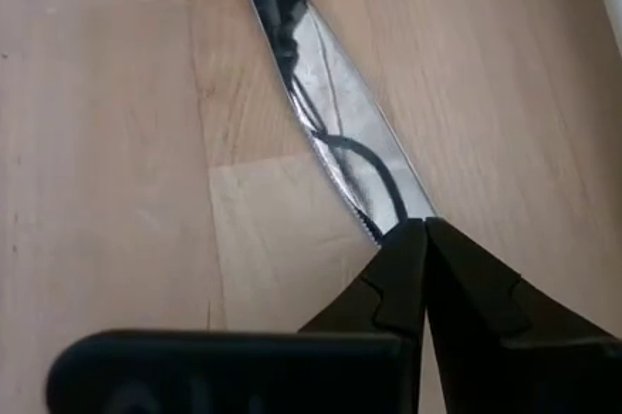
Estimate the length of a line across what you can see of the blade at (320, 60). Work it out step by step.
Physical size ≈ 1.4 cm
Endpoints: (283, 82), (342, 49)
Apparent size = sqrt((342 - 283)^2 + (82 - 49)^2) = 68 px
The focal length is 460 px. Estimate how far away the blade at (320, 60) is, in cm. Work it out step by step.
Distance from the camera = focal length * physical size / apparent size = 460 * 1.4 / 68 = 9.5 cm
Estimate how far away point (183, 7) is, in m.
0.095
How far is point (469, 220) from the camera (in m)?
0.094
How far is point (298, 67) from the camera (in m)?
0.094
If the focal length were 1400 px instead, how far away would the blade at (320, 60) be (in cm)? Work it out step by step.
Distance from the camera = focal length * physical size / apparent size = 1400 * 1.4 / 68 = 28.8 cm
